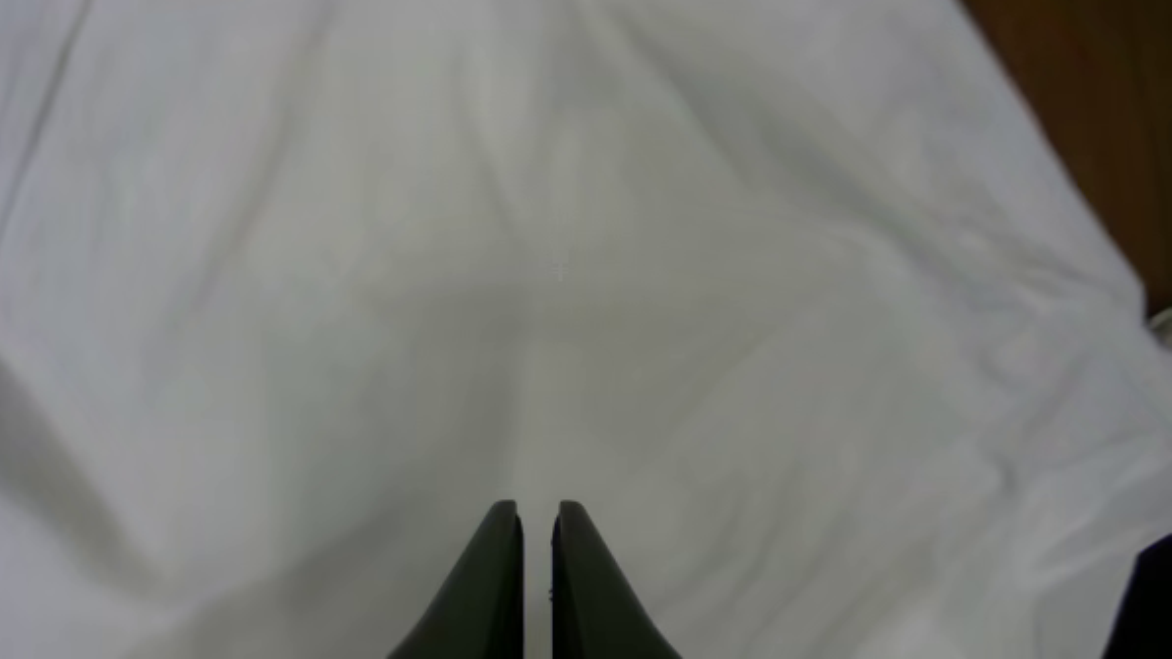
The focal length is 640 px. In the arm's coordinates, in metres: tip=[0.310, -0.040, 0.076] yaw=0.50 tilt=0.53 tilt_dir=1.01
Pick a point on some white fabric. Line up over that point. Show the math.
White fabric: pixel (417, 235)
Going straight down, the gripper lands at: (388, 367)
Gap right in the image ≈ 0.009 m
Gap up in the image ≈ 0.035 m
Image right, in the arm's axes = (cos(yaw), sin(yaw)) = (cos(0.50), sin(0.50)) = (0.878, 0.479)
Image up, in the arm's axes = (-sin(yaw), cos(yaw)) = (-0.479, 0.878)
Move = gap right * image right + gap up * image up = 0.009 * (0.878, 0.479) + 0.035 * (-0.479, 0.878) = (-0.009, 0.035) m
New position = tip + move = (0.310, -0.040) + (-0.009, 0.035) = (0.301, -0.005) m
Distance to move = sqrt((-0.009)^2 + 0.035^2) = 0.036 m
Lined up already (within 0.02 m)? 0.036 >= 0.02, so no
